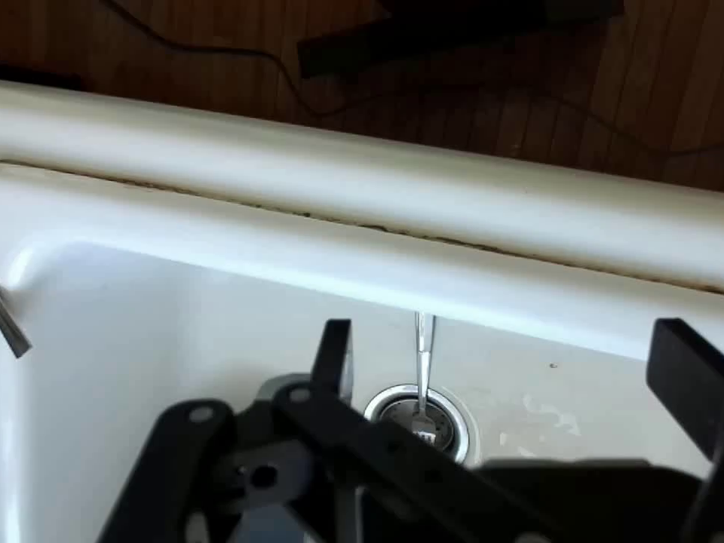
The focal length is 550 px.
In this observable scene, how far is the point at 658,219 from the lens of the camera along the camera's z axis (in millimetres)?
293

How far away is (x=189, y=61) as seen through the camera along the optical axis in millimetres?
1376

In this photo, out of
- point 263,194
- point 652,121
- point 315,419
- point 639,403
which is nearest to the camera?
point 315,419

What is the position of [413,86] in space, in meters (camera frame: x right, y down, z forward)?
(0.117, -0.414, 1.234)

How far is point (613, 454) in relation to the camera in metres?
0.504

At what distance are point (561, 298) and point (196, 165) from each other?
24.1 centimetres

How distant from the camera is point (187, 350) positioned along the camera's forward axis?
1.957 feet

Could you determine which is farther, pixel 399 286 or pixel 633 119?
pixel 633 119

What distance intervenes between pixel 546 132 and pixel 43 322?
3.385ft

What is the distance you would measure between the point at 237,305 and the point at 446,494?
0.518 m

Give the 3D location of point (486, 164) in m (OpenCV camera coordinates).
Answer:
(0.074, -0.064, 0.327)

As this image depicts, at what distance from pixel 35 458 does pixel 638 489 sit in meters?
0.497

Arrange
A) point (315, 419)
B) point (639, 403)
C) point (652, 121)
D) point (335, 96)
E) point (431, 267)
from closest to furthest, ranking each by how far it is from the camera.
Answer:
point (315, 419) → point (431, 267) → point (639, 403) → point (652, 121) → point (335, 96)

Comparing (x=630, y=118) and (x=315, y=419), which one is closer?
(x=315, y=419)

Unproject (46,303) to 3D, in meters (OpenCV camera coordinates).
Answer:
(-0.237, 0.024, 0.434)

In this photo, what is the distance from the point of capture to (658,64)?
1.086 m

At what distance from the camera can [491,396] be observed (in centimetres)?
53.2

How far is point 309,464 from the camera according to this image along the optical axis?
0.374ft

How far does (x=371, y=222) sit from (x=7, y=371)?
0.298 meters

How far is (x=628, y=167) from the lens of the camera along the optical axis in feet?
3.741

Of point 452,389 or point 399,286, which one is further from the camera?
point 452,389

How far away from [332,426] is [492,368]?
444 mm

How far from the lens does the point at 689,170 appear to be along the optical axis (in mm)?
1109
